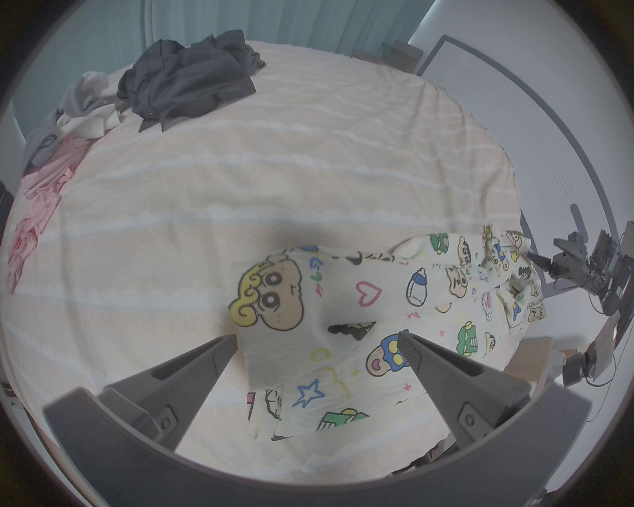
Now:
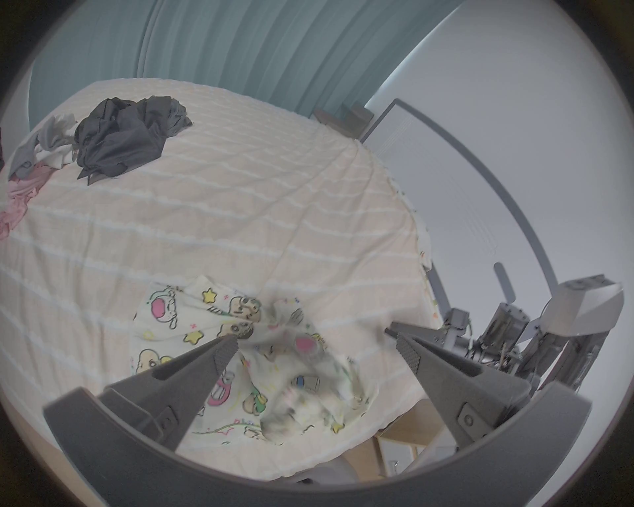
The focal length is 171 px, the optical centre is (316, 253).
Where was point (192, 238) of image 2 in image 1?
[365, 168]
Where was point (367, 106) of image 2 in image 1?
[410, 43]
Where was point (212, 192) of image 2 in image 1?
[348, 122]
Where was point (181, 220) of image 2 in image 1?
[339, 149]
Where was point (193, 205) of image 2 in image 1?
[340, 133]
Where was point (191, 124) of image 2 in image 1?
[264, 65]
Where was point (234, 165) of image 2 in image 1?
[345, 98]
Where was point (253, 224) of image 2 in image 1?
[406, 156]
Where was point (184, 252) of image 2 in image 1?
[366, 183]
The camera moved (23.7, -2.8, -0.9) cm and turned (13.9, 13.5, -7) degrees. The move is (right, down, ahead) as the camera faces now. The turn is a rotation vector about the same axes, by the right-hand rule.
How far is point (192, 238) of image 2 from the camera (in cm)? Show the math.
In image 1: (365, 168)
Lens distortion: too large to triangulate
Depth ≈ 25.6 cm
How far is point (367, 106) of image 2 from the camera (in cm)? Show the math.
In image 1: (410, 43)
Lens distortion: too large to triangulate
Depth ≈ 110.4 cm
